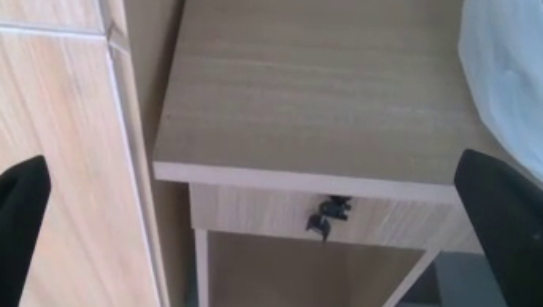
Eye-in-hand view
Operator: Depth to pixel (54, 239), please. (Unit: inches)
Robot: About 26.5 in.
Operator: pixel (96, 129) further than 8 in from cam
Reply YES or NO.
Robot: YES
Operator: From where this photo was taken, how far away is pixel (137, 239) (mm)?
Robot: Roughly 654 mm.
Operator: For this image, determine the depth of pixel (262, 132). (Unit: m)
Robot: The camera is 0.498 m from pixel (262, 132).
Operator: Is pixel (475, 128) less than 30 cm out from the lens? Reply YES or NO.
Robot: NO
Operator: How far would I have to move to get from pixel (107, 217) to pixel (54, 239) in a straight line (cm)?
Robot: Around 11.4 cm.
